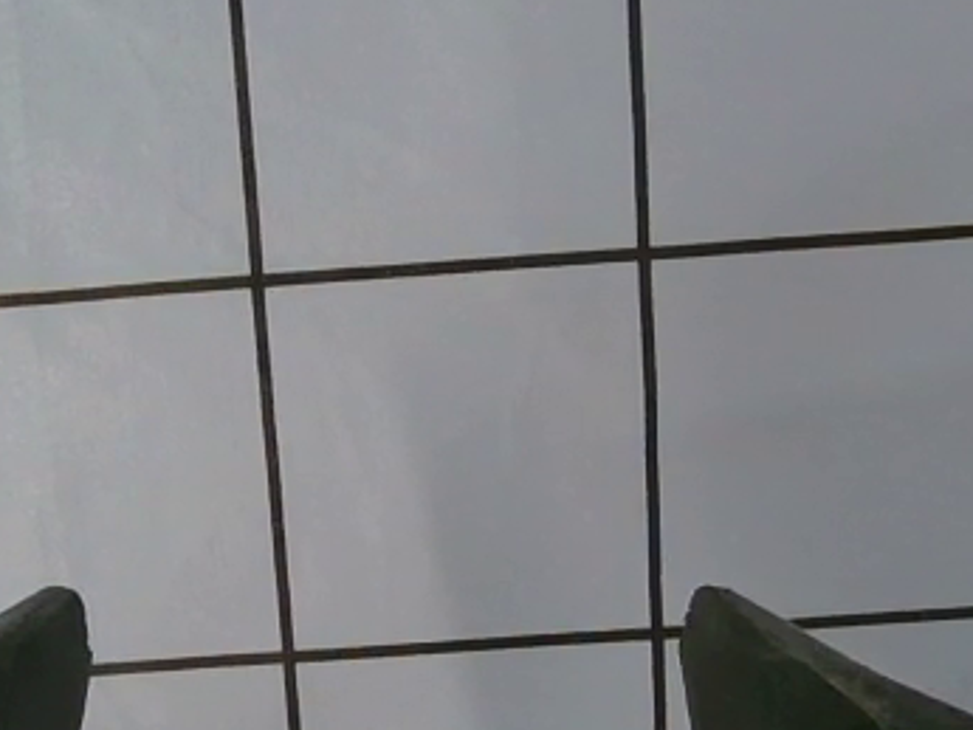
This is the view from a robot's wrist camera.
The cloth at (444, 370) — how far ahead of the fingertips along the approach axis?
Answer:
Looks like 0.087 m.
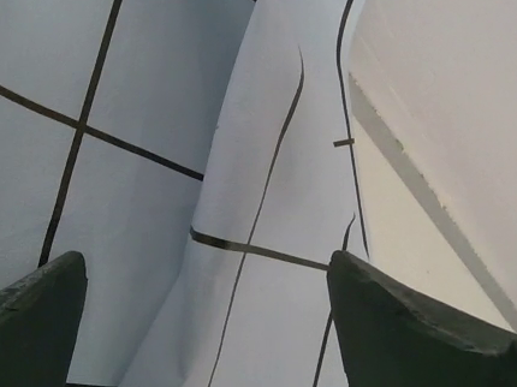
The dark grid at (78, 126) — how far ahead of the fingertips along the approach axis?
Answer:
Looks like 0.034 m.
